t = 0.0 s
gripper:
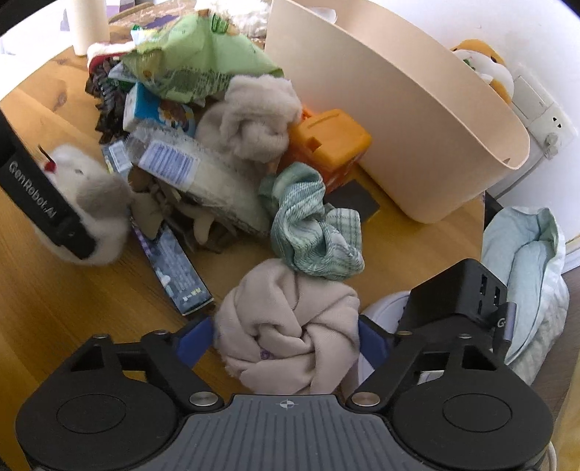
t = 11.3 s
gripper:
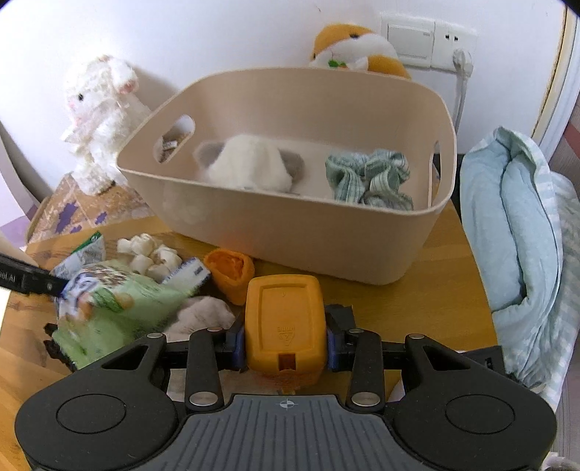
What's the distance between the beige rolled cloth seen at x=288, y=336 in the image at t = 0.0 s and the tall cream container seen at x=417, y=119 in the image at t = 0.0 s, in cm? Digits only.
17.3
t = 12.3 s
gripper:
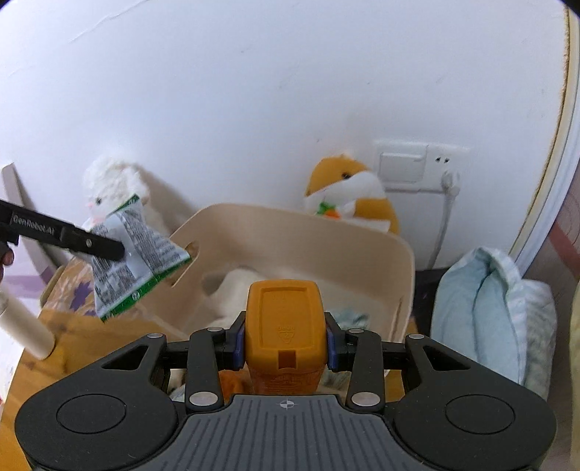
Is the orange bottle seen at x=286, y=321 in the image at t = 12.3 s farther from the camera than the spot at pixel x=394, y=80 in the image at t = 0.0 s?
no
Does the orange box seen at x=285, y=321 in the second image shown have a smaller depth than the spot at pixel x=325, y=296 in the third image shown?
yes
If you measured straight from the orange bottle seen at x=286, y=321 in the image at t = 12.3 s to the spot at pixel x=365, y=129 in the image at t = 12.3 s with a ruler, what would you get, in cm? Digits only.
35.4
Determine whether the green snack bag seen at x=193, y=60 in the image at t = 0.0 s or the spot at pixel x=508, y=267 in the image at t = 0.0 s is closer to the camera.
green snack bag seen at x=193, y=60 in the image at t = 0.0 s
